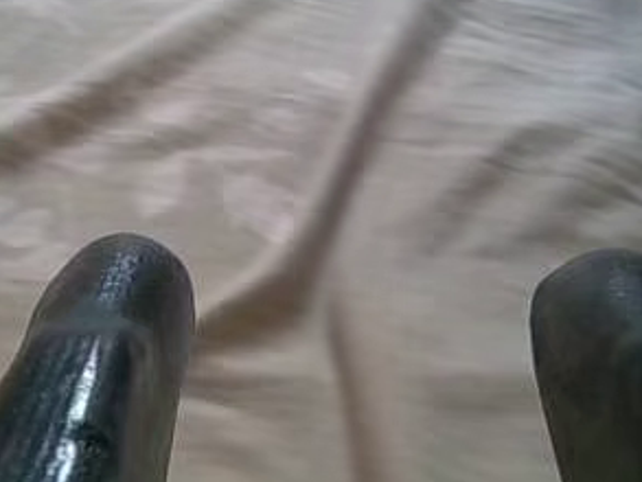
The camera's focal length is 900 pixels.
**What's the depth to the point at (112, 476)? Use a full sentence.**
The point at (112, 476) is at a depth of 6.3 centimeters.

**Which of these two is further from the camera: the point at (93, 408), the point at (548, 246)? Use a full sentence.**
Comparing the point at (548, 246) and the point at (93, 408), the more distant object is the point at (548, 246).

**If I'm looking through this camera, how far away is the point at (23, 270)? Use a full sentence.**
From the viewpoint of this photo, the point at (23, 270) is 33.3 centimeters away.

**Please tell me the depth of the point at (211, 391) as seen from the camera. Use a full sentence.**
The distance between the camera and the point at (211, 391) comes out to 30.9 centimeters.

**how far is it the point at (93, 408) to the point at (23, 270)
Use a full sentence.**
In the real scene, the point at (93, 408) and the point at (23, 270) are separated by 28.3 centimeters, point to point.

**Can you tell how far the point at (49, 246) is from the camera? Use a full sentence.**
Relative to the camera, the point at (49, 246) sits at a depth of 34.1 centimeters.

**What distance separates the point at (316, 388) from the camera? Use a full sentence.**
Along the camera's viewing axis, the point at (316, 388) is 31.6 centimeters out.

